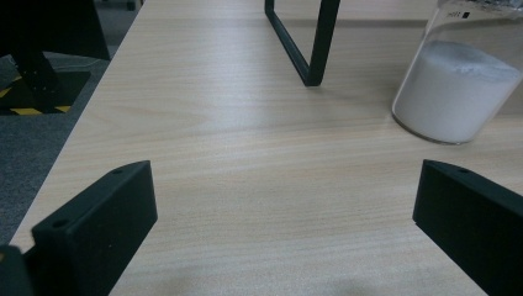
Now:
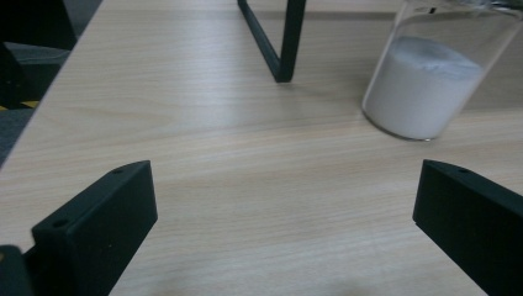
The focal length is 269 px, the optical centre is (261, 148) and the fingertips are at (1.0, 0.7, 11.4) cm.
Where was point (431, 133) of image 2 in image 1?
[464, 137]
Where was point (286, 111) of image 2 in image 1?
[315, 113]
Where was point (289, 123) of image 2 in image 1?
[317, 125]
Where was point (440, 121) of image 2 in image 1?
[475, 124]
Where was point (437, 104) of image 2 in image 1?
[471, 106]
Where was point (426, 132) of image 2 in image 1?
[459, 135]
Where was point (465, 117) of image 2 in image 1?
[504, 122]
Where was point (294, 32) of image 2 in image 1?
[325, 38]
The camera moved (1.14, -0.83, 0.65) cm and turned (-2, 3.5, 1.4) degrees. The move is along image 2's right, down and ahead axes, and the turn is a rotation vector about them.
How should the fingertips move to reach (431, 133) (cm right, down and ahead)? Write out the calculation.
Same point in image 1: (464, 137)
Lens distortion: small
Without the rotation = (464, 137) rotated by (2, -3.5, -1.4) degrees = (439, 124)
Disparity in y = 124 - 133 = -9 px, too small to triangulate
Depth ≈ 21.1 cm
Right of the camera ≈ 13.5 cm
Down from the camera ≈ -1.1 cm
From the fingertips = (right, down, depth) - fingertips = (13.5, -1.1, 21.1) - (1.0, 0.7, 11.4) = (12.5, -1.8, 9.7) cm
Between the fingers? no
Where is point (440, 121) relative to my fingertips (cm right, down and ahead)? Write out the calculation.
Same point in image 1: (475, 124)
Lens distortion: small
Without the rotation = (475, 124) rotated by (2, -3.5, -1.4) degrees = (449, 111)
Disparity in y = 111 - 121 = -10 px
Pixels from centre = 111 - 148 = -37 px
Depth = (focal length · move down - pixels from centre · move ahead) / disparity = (269 · (-0.83) - (-37) · 0.65) / (-10) = (-223.27 - (-24.05)) / (-10) = -199.22 / (-10) = 19.9 cm
Right of the camera ≈ 13.4 cm
Down from the camera ≈ -2.0 cm
From the fingertips = (right, down, depth) - fingertips = (13.4, -2.0, 19.9) - (1.0, 0.7, 11.4) = (12.4, -2.7, 8.5) cm
Between the fingers? no
